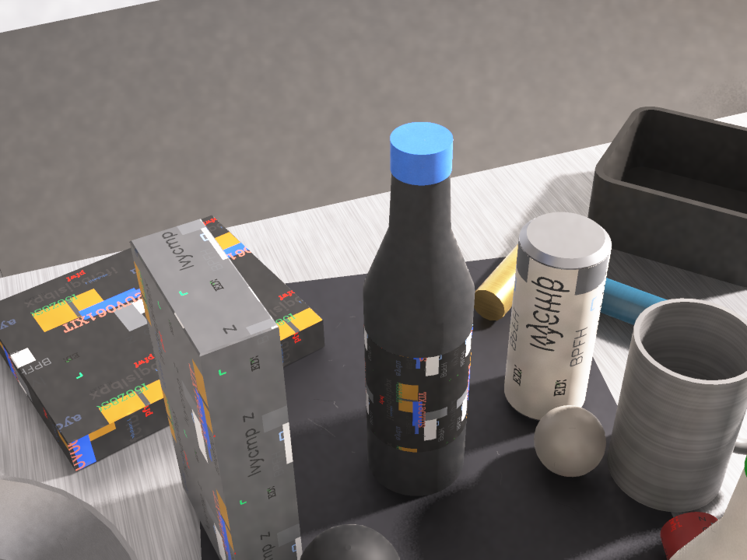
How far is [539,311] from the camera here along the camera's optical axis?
57.3 centimetres

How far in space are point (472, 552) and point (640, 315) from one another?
0.165 metres

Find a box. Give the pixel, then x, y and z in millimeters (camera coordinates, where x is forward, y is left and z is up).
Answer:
(221, 393), at (431, 67, -50)

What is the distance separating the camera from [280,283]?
0.703 meters

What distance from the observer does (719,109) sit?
2685 mm

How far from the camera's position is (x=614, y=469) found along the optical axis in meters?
0.591

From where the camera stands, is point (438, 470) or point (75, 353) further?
point (75, 353)

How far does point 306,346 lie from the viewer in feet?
2.222

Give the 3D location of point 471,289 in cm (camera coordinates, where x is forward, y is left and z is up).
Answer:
(51.5, -5.2, -0.5)

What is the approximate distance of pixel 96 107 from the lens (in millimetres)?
2745

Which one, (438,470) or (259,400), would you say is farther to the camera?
(438,470)

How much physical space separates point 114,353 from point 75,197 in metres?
1.858

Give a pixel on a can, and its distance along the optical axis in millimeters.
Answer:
[555, 312], 568 millimeters

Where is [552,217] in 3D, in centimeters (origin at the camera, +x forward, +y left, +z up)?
(57.8, -10.6, 3.7)

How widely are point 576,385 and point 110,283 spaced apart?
337 millimetres

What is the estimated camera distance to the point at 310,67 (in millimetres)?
2915

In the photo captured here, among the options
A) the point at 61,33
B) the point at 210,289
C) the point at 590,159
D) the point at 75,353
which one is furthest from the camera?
the point at 61,33

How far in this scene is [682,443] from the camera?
21.21 inches

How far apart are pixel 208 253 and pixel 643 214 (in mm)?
398
